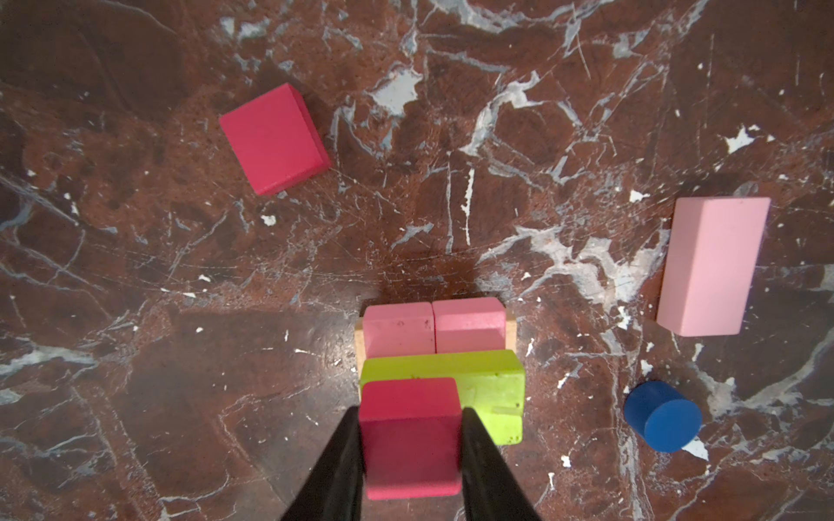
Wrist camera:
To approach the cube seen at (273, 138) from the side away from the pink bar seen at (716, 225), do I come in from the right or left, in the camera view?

left

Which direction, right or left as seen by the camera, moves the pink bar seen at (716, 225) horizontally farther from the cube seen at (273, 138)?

right

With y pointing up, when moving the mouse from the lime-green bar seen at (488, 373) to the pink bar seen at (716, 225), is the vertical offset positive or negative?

positive

